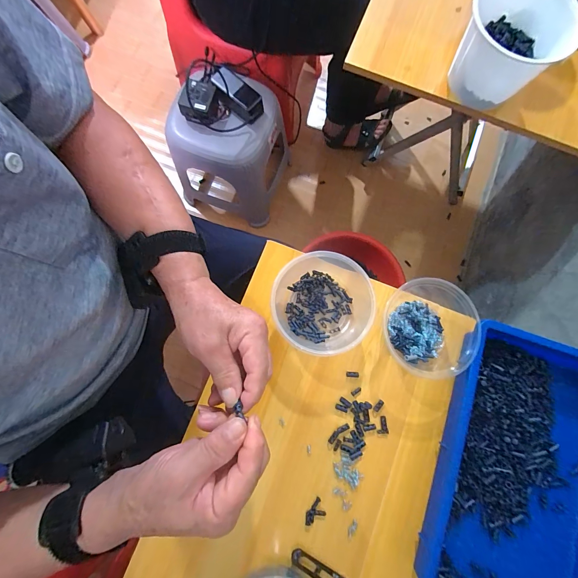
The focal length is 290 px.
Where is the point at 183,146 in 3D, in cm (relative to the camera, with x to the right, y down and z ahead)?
(-26.9, -36.6, 76.2)

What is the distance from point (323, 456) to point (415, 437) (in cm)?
14.0

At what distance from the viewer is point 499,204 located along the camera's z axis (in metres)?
0.961

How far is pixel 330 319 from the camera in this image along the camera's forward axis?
447 mm

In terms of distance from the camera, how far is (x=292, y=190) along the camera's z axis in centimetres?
104.7

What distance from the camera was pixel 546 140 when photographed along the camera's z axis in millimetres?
535

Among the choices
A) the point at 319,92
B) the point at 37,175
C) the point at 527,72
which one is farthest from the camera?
the point at 319,92

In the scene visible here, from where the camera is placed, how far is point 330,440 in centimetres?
41.7

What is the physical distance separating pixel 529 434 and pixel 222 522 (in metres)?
0.442

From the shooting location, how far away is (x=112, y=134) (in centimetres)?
28.4

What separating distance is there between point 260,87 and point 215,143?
0.646ft

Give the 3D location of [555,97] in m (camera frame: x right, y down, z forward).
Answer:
(0.501, -0.360, 0.537)

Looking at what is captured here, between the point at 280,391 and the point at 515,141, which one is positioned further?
the point at 515,141

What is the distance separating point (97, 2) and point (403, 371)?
179.4 centimetres

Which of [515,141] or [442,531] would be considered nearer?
[442,531]

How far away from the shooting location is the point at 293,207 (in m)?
1.056

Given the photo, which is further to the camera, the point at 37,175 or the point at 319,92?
the point at 319,92

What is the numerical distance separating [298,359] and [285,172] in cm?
81.8

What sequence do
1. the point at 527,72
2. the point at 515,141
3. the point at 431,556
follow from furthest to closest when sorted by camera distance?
the point at 515,141
the point at 527,72
the point at 431,556

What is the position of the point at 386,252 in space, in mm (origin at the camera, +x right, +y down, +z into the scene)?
(288, -107, 846)

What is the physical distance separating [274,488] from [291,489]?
0.080ft

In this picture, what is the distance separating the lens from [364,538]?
1.295 ft

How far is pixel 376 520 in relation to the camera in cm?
40.1
